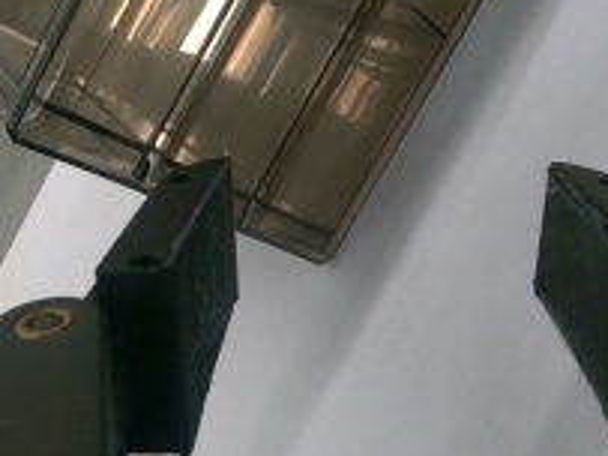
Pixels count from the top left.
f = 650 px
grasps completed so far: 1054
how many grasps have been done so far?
1054 grasps
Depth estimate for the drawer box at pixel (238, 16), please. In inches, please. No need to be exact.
approx. 6 in
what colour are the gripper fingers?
they're black.
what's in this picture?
a smoky see-through plastic box with dividers sits on a pale surface, with a dark gripper's jaws open in front of it.
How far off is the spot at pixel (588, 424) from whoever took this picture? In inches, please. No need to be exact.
approx. 5 in
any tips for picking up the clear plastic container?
grip a side wall gently
